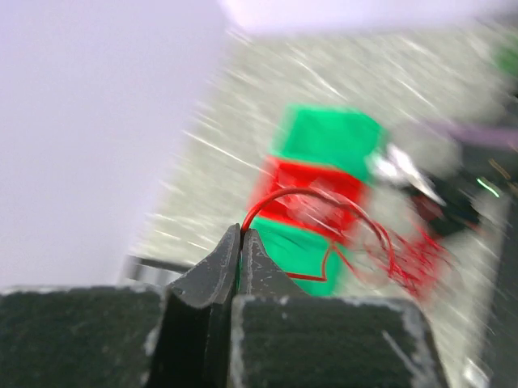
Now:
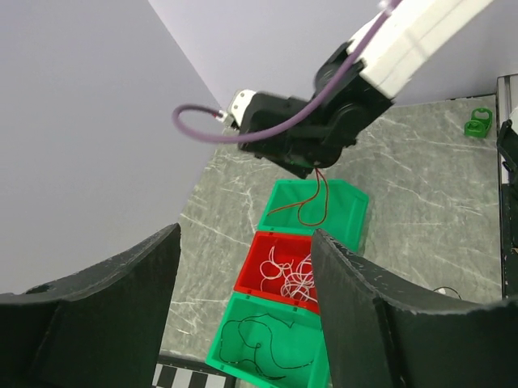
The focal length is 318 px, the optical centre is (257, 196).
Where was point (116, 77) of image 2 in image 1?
out of view
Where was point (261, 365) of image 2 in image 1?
hidden
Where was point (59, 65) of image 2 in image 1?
out of view
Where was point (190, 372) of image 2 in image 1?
hidden
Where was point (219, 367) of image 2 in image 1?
hidden
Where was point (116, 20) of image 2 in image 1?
out of view
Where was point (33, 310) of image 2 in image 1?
on the gripper
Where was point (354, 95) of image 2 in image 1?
moved
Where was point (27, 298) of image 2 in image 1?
on the gripper
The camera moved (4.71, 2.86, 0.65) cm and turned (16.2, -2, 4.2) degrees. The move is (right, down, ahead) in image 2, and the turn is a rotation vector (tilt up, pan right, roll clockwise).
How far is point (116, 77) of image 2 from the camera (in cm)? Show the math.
Same point in image 1: out of view, so can't triangulate
Depth ≈ 70.8 cm
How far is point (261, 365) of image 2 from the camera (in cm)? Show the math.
Same point in image 1: hidden, so can't triangulate
Depth ≈ 52.9 cm
